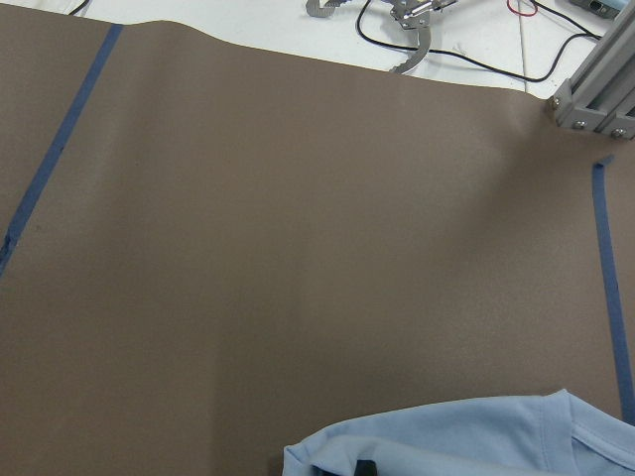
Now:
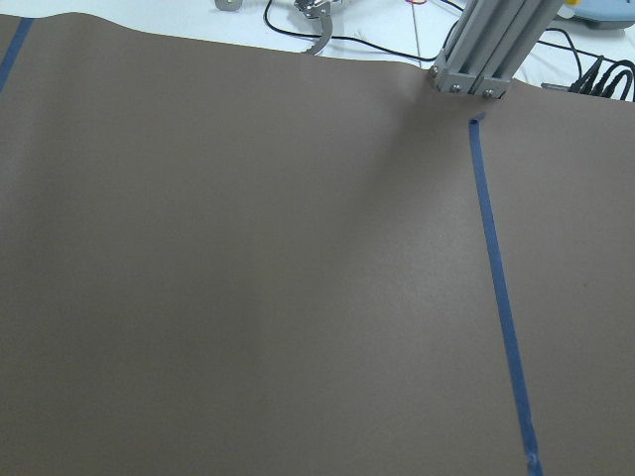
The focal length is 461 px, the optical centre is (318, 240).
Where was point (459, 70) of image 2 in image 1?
[587, 106]
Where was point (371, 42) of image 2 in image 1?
[471, 57]
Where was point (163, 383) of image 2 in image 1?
[226, 452]
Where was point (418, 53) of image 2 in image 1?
[523, 71]
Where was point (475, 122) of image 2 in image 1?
[600, 166]
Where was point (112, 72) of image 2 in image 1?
[198, 88]
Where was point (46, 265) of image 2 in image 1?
[114, 300]
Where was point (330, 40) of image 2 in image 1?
[427, 54]
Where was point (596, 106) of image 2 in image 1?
out of view
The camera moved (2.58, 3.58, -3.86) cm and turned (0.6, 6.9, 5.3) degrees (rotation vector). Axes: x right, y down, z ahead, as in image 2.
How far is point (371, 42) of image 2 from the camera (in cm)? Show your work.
In image 1: (471, 57)
Lens distortion: small
Without the rotation = (471, 57) rotated by (-0.6, -6.9, -5.3) degrees = (395, 57)
Parallax in x = 395 − 371 = 24 px
Pixels from centre = 395 − 318 = 77 px
Depth = (focal length × move right − pixels from centre × move ahead) / parallax = (461 × 2.58 − 77 × (-3.86)) / 24 = (1189.38 − (-297.22)) / 24 = 1486.6 / 24 = 61.9 cm
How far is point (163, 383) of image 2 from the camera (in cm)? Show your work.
In image 1: (226, 452)
Lens distortion: small
Without the rotation = (226, 452) rotated by (-0.6, -6.9, -5.3) degrees = (187, 475)
Parallax in y = 475 − 383 = 92 px
Pixels from centre = 475 − 240 = 235 px
Depth = (focal length × move down − pixels from centre × move ahead) / parallax = (461 × 3.58 − 235 × (-3.86)) / 92 = (1650.38 − (-907.1)) / 92 = 2557.48 / 92 = 27.8 cm
